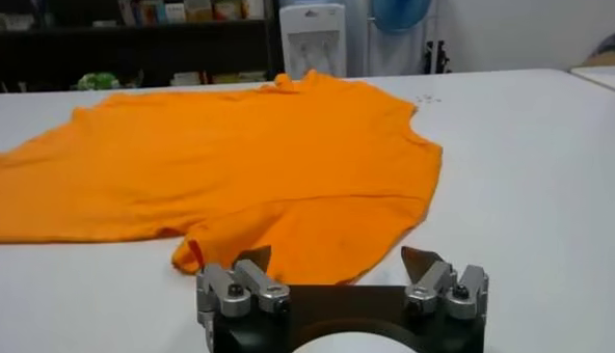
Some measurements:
depth check: the surface at (191, 309) beyond the surface at (169, 210)? (Y/N)
Answer:
N
depth check: the surface at (564, 264) beyond the surface at (520, 29)? (Y/N)
Answer:
N
depth check: the surface at (373, 161) beyond the surface at (134, 310)? (Y/N)
Answer:
Y
